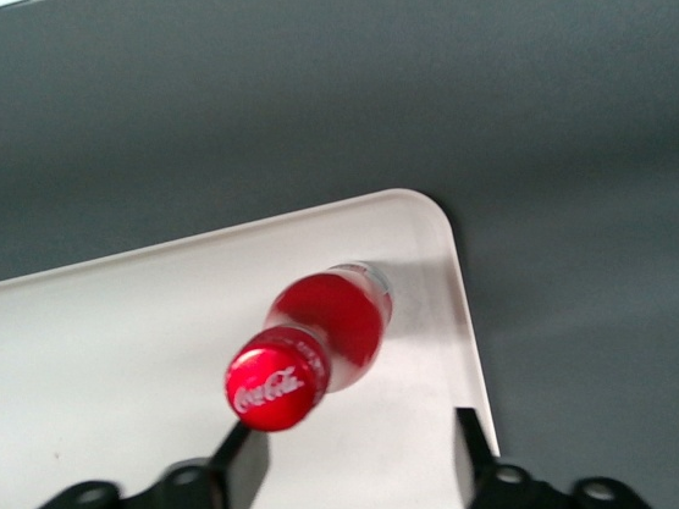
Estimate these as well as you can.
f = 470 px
Input: Robot self-check: advance 7 centimetres in gripper direction; still short of the tray at (110, 341)? (yes/no)
Output: yes
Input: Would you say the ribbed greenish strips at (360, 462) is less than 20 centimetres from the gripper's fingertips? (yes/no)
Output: not in frame
Input: At which pixel can you see the bottle, and how far away, in centimetres?
Output: (318, 332), 14.8 centimetres
